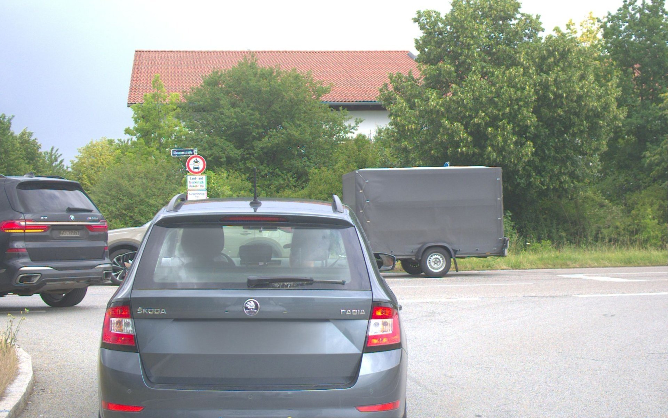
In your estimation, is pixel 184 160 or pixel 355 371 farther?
pixel 184 160

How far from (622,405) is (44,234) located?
8.68 meters

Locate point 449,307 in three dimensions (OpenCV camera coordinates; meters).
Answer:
(1.56, 1.35, 15.83)

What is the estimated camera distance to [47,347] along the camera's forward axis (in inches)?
464

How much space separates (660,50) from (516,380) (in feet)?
120

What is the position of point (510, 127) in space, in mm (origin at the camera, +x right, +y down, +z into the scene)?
(5381, -2310, 35970)

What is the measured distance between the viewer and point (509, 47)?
37330 mm

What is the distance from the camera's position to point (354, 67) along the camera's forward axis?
2394 inches

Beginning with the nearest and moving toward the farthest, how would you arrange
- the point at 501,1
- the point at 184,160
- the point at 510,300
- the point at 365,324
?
the point at 365,324, the point at 510,300, the point at 501,1, the point at 184,160

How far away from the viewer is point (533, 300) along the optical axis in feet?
54.2

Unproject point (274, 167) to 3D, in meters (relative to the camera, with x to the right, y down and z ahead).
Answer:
(-2.02, -1.33, 42.27)

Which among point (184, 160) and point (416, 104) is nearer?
point (416, 104)

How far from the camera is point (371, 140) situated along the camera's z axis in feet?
144

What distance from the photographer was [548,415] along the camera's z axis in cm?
821

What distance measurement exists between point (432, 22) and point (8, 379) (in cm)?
3089

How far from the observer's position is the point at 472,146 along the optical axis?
3541cm

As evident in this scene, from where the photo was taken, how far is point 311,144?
44.3m

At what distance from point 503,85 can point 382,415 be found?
30697mm

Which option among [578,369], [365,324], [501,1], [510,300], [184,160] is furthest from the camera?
[184,160]

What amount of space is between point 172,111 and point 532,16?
15.7m

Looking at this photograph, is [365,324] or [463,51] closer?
[365,324]

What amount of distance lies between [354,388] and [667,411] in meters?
3.53

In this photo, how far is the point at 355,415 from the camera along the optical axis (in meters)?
5.63
